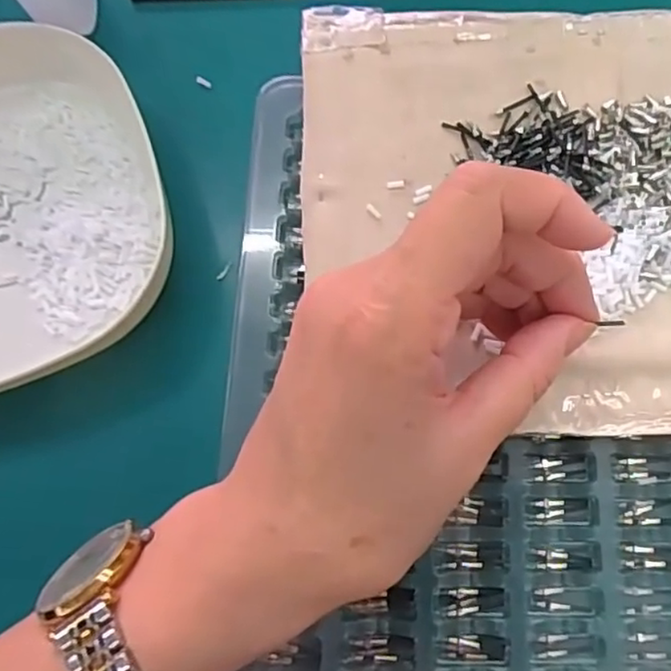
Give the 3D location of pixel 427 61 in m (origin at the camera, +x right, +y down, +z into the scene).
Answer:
(0.039, -0.111, 0.256)

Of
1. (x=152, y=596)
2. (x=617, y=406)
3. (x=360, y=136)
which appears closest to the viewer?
(x=152, y=596)

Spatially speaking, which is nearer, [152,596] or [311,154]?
[152,596]

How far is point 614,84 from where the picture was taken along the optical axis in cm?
24.2

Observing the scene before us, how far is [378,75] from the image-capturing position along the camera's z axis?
0.843 ft

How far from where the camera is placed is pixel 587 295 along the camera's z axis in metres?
0.19

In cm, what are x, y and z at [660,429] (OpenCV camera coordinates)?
(11.4, 3.3, 20.8)

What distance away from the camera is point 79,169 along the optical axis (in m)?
0.29

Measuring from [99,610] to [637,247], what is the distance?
0.661ft

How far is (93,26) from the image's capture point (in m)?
0.30

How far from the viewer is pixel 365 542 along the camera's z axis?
166mm

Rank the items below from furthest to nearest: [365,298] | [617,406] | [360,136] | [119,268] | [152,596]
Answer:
1. [119,268]
2. [360,136]
3. [617,406]
4. [152,596]
5. [365,298]

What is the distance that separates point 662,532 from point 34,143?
0.29 meters

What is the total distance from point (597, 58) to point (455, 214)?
15.3 cm

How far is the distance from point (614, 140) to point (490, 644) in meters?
0.19

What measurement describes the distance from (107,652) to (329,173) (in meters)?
0.17

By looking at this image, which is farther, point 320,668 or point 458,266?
point 320,668

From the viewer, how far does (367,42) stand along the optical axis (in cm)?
26.4

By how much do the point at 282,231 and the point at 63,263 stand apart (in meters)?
0.09

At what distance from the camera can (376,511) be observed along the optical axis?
0.16m

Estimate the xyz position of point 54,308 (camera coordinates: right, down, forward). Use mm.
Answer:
(-103, -11, 272)

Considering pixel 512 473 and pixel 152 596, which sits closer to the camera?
pixel 152 596

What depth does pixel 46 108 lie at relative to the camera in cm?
29.3
